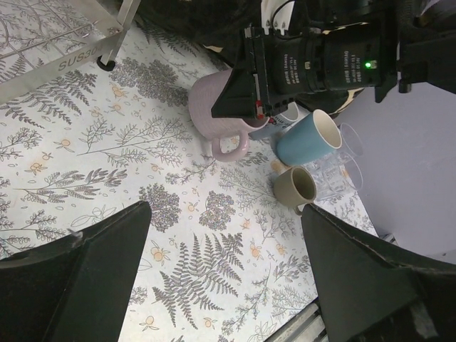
Where would you grab the dish rack at [50, 37], its left or right side, to pull it out toward the nearest side edge of the image? left
A curtain drawn across the picture starting from the left side would cover which first, the cream-and-brown cup or the pale lilac-pink mug at [206, 89]? the pale lilac-pink mug
If the cream-and-brown cup stays put and the pale lilac-pink mug at [206, 89] is nudged so they separate, which way is the pale lilac-pink mug at [206, 89] nudged, right or left, as the camera sees it? left
With pixel rows counted downward from the top edge, which has the larger row number, the pale lilac-pink mug at [206, 89] or the cream-and-brown cup? the cream-and-brown cup
